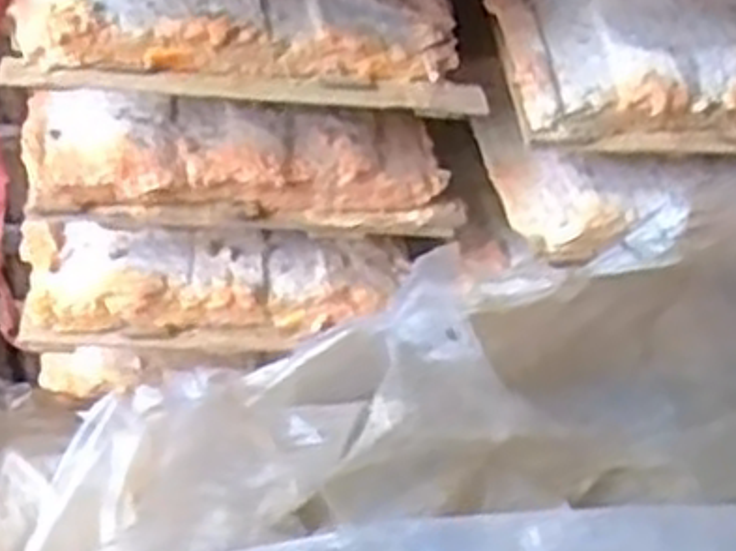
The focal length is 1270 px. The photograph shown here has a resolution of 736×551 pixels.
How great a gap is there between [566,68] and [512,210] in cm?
8.0

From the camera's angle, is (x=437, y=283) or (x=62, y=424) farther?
(x=62, y=424)

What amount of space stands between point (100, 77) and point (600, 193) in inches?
10.25

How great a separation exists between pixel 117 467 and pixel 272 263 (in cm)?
14.3

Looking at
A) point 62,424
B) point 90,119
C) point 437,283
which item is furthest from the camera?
point 62,424

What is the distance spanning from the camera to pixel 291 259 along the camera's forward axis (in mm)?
712

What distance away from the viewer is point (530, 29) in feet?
2.156

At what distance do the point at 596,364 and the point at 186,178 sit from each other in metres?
0.235

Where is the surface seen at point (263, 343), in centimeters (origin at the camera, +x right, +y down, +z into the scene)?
(-5.9, 3.8, 70.9)

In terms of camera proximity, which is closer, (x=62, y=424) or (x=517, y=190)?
(x=517, y=190)

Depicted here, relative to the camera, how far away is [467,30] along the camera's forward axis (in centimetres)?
69.3

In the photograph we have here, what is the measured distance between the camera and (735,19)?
0.657 meters

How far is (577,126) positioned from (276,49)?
0.150 meters

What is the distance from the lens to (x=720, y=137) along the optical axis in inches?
25.09

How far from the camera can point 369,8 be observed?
0.636m

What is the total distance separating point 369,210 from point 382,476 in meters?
0.141

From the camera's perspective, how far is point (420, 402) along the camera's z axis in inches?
23.56

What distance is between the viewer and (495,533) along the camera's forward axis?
0.626m

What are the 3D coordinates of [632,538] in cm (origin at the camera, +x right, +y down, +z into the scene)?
(12.3, 12.4, 62.1)

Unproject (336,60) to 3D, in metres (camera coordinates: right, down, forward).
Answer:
(-0.016, -0.104, 0.615)

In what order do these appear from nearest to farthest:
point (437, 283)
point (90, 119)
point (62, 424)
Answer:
point (437, 283)
point (90, 119)
point (62, 424)

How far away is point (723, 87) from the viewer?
62.5cm
